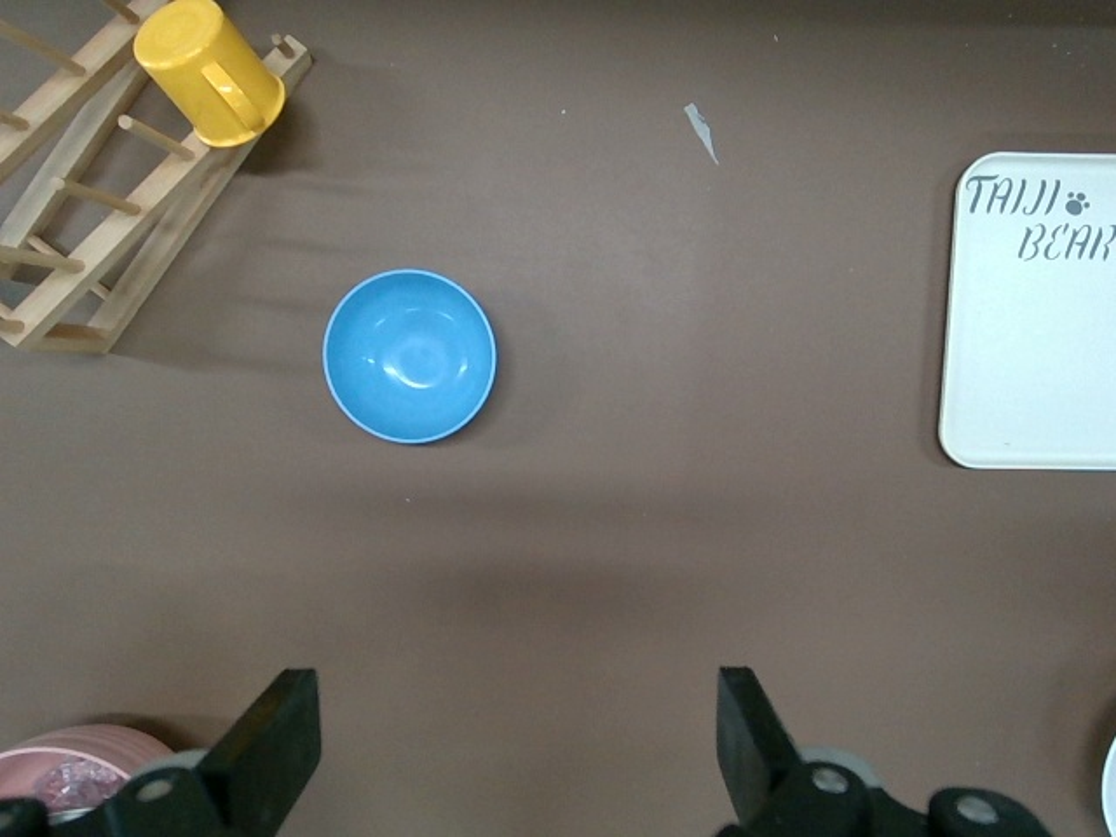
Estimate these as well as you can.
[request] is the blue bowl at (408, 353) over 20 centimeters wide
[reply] no
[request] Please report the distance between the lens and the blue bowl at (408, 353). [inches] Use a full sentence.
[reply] Measured from the camera, the blue bowl at (408, 353) is 22.1 inches away.
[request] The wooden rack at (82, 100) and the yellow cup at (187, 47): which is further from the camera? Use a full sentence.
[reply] For the wooden rack at (82, 100) versus the yellow cup at (187, 47), the deeper object is the wooden rack.
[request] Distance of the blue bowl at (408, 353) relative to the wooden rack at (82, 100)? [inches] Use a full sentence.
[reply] The segment joining the wooden rack at (82, 100) and the blue bowl at (408, 353) has a length of 12.1 inches.
